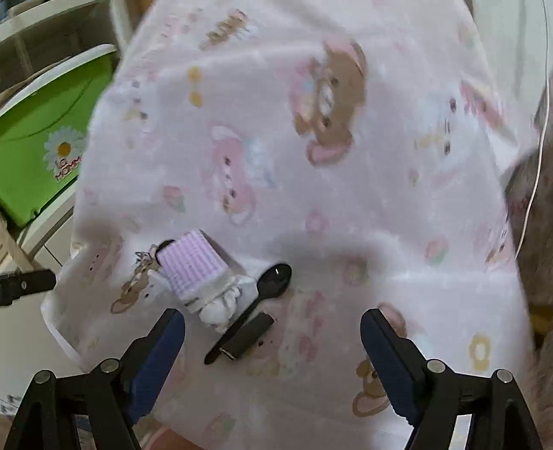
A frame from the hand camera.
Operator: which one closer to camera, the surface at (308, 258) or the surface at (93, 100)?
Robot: surface at (308, 258)
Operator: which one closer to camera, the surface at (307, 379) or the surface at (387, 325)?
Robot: surface at (387, 325)
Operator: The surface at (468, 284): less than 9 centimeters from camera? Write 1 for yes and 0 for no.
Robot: 0
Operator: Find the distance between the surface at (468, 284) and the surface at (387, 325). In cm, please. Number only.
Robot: 18.4
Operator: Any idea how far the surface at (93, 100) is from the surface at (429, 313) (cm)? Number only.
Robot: 73.1
